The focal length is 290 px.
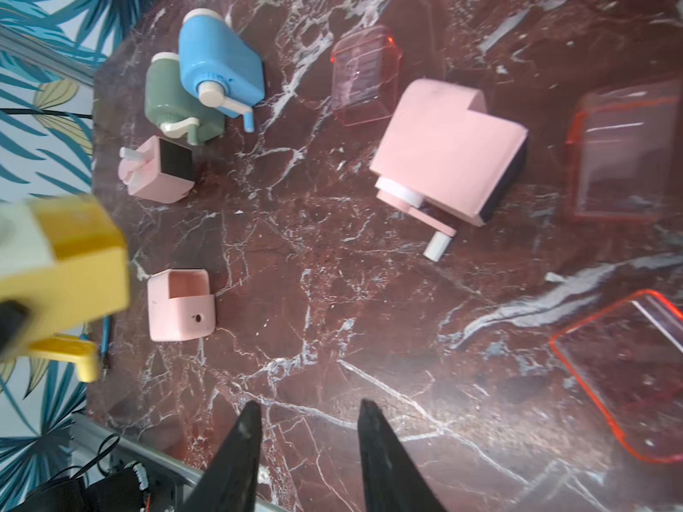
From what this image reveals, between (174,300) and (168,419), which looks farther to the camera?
(168,419)

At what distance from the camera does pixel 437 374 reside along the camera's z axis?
228 mm

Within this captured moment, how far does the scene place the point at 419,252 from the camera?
0.784ft

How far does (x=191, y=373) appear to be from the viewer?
1.212ft

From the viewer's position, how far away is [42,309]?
0.438 feet

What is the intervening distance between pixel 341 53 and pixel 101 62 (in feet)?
2.317

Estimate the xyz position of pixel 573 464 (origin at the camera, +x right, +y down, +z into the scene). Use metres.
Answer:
(0.137, 0.116, 0.191)

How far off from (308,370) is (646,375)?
0.228 meters

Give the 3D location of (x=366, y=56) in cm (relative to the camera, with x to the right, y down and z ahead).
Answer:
(1.9, -15.3, 23.8)

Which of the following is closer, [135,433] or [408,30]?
[408,30]

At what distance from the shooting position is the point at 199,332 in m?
0.322

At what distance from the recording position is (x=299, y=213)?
0.974ft

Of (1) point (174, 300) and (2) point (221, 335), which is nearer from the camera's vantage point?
(1) point (174, 300)

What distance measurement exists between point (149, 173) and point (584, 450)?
0.451m

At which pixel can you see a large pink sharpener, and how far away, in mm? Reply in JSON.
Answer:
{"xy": [450, 150], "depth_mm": 178}

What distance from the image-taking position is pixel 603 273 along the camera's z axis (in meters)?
0.189

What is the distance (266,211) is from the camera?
31.9cm

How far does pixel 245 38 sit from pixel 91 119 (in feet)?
1.889
